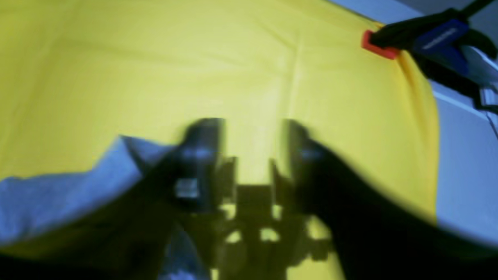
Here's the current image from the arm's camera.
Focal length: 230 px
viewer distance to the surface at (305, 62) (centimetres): 31
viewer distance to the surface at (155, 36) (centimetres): 26
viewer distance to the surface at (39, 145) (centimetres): 20
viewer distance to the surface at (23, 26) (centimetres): 23
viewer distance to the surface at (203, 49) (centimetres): 27
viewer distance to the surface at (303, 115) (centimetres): 28
